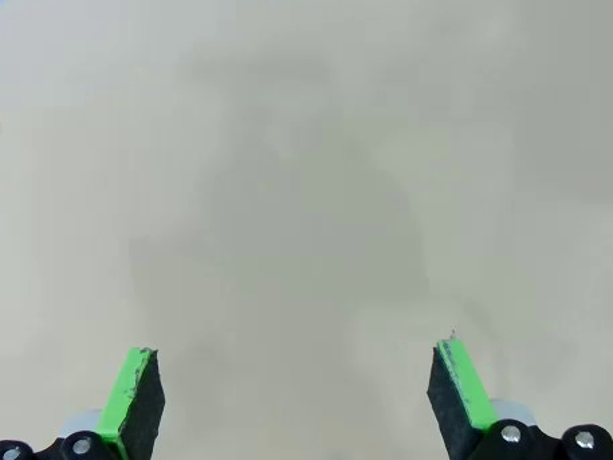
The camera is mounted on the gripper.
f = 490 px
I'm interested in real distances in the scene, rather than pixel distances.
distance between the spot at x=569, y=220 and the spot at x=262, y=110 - 188 mm
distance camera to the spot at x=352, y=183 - 265 mm
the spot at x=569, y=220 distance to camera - 251 mm
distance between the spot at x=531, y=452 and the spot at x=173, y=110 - 257 mm
